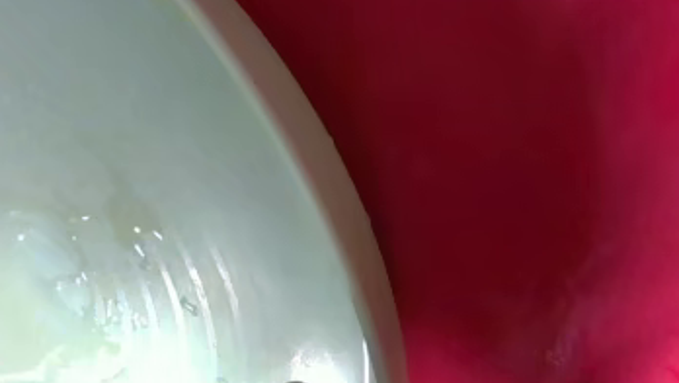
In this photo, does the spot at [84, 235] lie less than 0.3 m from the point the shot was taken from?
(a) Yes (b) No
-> a
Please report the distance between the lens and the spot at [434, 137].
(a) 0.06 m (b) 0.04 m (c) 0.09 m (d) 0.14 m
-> c
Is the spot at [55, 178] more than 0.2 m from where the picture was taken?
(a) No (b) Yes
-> a
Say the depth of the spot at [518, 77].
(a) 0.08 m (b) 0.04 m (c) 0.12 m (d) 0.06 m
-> a
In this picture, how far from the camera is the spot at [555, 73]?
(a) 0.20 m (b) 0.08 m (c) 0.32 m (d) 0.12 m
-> b
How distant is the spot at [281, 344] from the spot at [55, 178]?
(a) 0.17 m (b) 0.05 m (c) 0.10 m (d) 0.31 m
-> b
